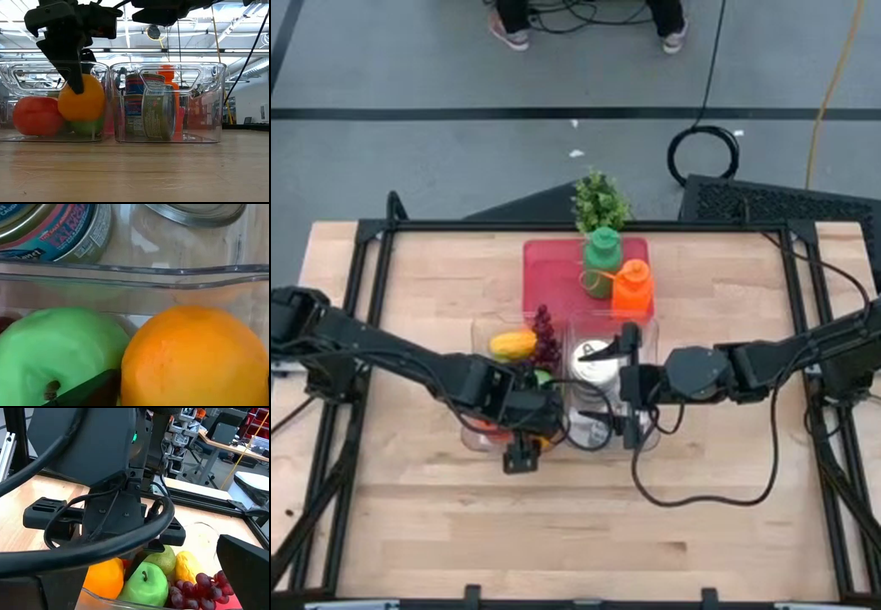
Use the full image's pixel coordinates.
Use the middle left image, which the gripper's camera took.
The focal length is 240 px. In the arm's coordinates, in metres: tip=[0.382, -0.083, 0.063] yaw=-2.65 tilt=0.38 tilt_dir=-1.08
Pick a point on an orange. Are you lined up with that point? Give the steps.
Orange: pixel (196, 382)
Going straight down, the gripper lands at: (189, 375)
Gap right in the image ≈ 0.000 m
Gap up in the image ≈ 0.000 m
Image right, in the arm's axes = (cos(yaw), sin(yaw)) = (cos(-2.65), sin(-2.65)) = (-0.882, -0.472)
Image up, in the arm's axes = (-sin(yaw), cos(yaw)) = (0.472, -0.882)
Move = gap right × image right + gap up × image up = 0.000 × (-0.882, -0.472) + 0.000 × (0.472, -0.882) = (0.000, 0.000) m
Target = tip + move = (0.382, -0.083) + (0.000, 0.000) = (0.382, -0.083) m
Distance to move = √(0.000² + 0.000²) = 0.000 m
Lined up (within 0.02 m)? 0.000 < 0.02, so yes
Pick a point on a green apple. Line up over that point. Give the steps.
Green apple: pixel (50, 364)
Going straight down, the gripper lands at: (189, 375)
Gap right in the image ≈ -0.061 m
Gap up in the image ≈ 0.005 m
Image right, in the arm's axes = (cos(yaw), sin(yaw)) = (cos(-2.65), sin(-2.65)) = (-0.882, -0.472)
Image up, in the arm's axes = (-sin(yaw), cos(yaw)) = (0.472, -0.882)
Move = gap right × image right + gap up × image up = -0.061 × (-0.882, -0.472) + 0.005 × (0.472, -0.882) = (0.056, 0.024) m
Target = tip + move = (0.382, -0.083) + (0.056, 0.024) = (0.438, -0.059) m
Distance to move = √(0.056² + 0.024²) = 0.061 m
Lined up already (within 0.02 m)? 0.061 ≥ 0.02, so no
